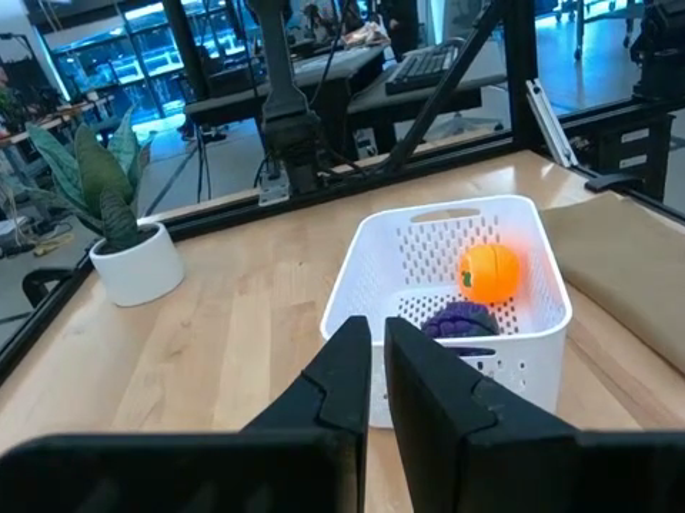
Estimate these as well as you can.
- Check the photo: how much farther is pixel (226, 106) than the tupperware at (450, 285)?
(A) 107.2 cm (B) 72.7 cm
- B
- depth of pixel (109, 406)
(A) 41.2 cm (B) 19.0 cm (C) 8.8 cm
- A
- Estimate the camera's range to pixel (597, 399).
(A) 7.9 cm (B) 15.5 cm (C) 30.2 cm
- C
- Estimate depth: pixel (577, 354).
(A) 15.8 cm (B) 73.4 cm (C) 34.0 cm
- C
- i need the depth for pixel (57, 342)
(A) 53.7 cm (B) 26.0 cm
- A
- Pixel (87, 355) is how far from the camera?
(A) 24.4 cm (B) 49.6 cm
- B
